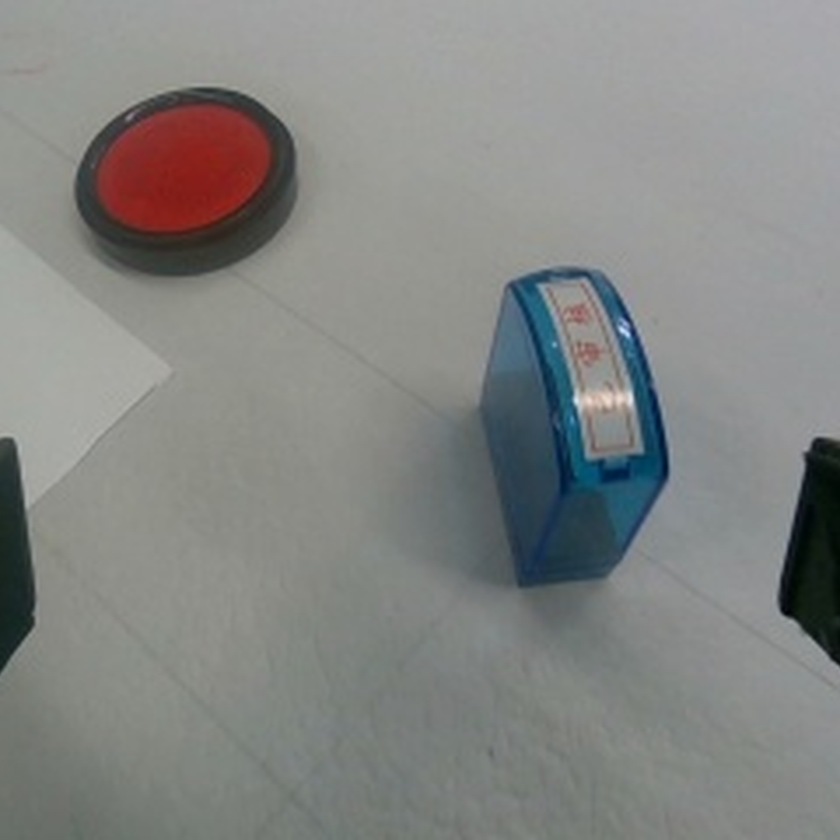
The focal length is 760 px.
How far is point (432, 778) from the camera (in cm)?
15.8
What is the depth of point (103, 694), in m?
0.173
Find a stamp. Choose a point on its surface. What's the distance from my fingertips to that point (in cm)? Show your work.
Where the fingertips would meet: at (395, 463), depth ≈ 11.2 cm
Stamp: at (572, 421), depth ≈ 13.2 cm
Forward = object depth - fingertip depth = 13.2 - 11.2 = 2.0 cm
Right of the fingertips ≈ 3.2 cm
Down from the fingertips ≈ -0.6 cm
Total distance = √(forward² + right² + down²) = √(2.0² + 3.2² + (-0.6)²) = 3.8 cm
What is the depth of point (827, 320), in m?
0.203
